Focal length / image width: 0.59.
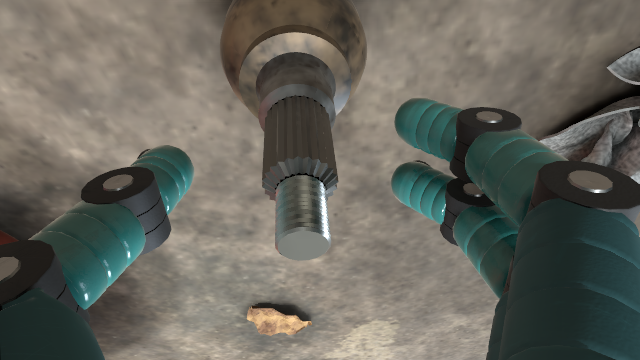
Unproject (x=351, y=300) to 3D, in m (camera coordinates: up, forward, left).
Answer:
(-0.136, 0.433, -0.036)

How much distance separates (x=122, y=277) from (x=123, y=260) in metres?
0.317

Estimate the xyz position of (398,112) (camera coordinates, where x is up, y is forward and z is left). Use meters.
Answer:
(0.021, 0.119, -0.024)

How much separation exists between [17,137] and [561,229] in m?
0.296

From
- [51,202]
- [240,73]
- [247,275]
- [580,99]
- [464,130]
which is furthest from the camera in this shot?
[247,275]

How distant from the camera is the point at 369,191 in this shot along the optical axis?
0.994 ft

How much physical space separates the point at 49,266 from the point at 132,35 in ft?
0.538

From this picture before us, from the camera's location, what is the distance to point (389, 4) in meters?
0.200

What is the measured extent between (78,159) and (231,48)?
16.4 centimetres

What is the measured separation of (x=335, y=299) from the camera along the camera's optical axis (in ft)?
1.407

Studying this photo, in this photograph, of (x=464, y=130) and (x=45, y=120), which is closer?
(x=464, y=130)

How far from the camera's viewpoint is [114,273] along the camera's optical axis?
9.1 cm

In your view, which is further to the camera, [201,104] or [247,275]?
[247,275]

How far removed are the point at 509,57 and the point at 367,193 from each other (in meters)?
0.136

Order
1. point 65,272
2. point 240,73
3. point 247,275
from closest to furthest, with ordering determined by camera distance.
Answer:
point 65,272 → point 240,73 → point 247,275

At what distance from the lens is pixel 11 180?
269 millimetres

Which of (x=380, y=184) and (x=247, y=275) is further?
(x=247, y=275)

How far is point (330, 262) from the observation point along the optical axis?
14.70 inches

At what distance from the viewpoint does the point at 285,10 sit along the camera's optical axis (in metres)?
0.152

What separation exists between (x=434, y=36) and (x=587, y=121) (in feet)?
0.410

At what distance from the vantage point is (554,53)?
0.744ft

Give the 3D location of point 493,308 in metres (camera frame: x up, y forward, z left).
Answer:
(-0.159, 0.475, -0.215)

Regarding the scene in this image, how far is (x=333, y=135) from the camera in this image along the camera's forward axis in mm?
260
